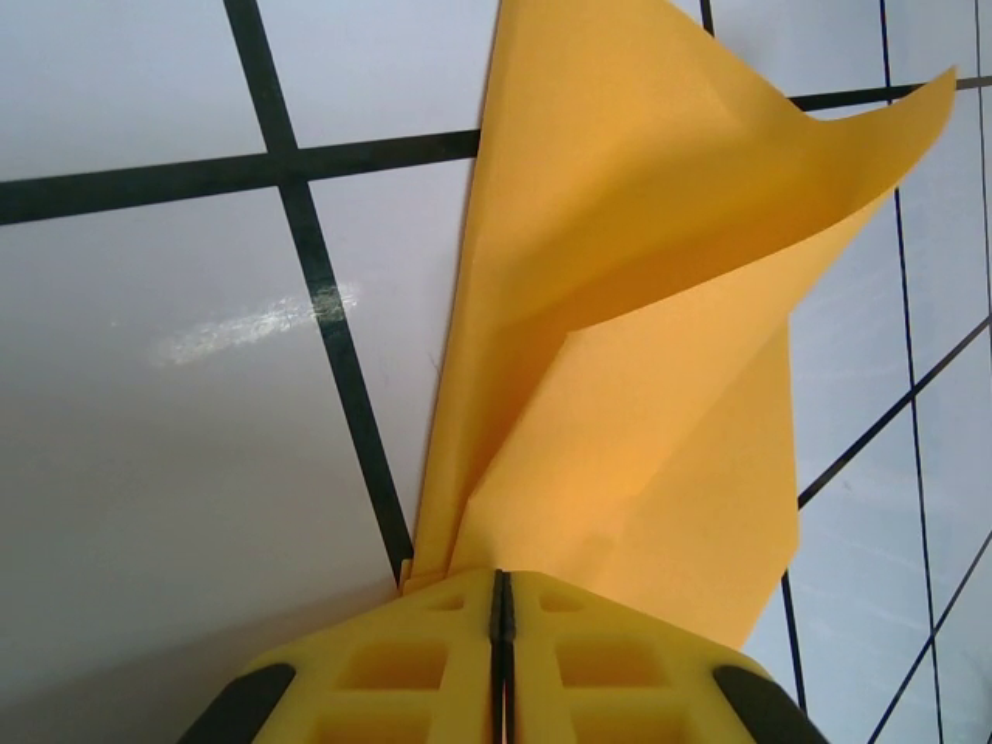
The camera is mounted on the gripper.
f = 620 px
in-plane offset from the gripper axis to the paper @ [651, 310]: Right: 24 millimetres, up: 38 millimetres.
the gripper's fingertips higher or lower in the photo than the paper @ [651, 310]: Lower.
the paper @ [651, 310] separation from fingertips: 51 millimetres.
